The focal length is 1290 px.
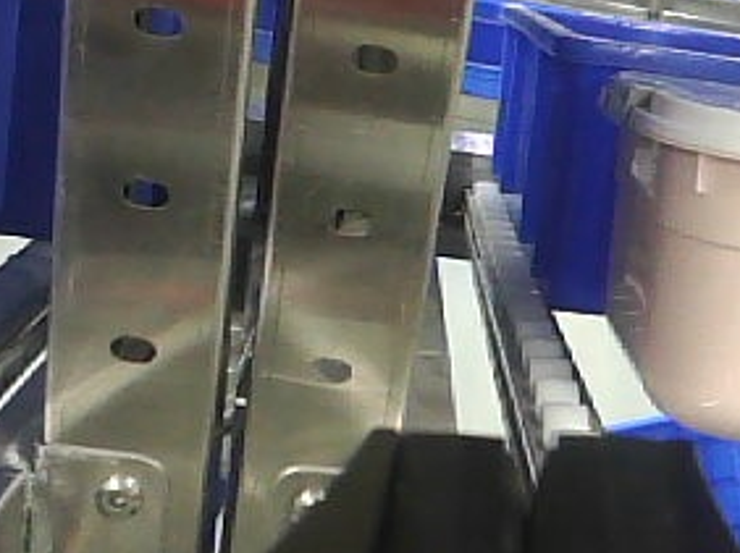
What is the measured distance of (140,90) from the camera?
34.4cm

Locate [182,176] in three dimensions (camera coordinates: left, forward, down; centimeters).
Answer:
(5.1, 36.0, -2.7)

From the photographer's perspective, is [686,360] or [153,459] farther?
[686,360]

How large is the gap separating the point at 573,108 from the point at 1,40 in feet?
1.041

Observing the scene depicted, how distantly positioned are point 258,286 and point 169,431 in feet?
0.170

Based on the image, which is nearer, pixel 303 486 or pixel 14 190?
pixel 303 486

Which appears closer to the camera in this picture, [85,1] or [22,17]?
[85,1]

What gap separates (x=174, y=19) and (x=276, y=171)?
57 millimetres

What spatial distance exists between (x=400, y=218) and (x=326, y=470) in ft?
0.365

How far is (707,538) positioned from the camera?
0.095 metres

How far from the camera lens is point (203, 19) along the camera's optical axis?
0.335 meters

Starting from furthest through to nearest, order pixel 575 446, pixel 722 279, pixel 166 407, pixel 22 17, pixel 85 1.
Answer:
pixel 22 17 > pixel 722 279 > pixel 166 407 > pixel 85 1 > pixel 575 446

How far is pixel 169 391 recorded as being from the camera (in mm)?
406

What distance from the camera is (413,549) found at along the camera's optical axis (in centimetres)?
9.7

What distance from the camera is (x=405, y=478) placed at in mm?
108

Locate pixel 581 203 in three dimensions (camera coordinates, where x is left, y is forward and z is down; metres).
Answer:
(-0.127, 0.774, -0.045)

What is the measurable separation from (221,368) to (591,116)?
0.416 metres

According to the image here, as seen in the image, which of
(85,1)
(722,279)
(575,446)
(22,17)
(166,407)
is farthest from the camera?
(22,17)

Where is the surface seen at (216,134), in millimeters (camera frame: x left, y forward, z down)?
(40, 350, -38)

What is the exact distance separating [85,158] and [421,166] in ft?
0.293

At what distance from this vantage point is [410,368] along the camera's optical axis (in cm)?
43.8

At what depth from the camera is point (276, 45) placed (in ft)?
1.372

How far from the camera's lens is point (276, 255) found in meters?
0.390
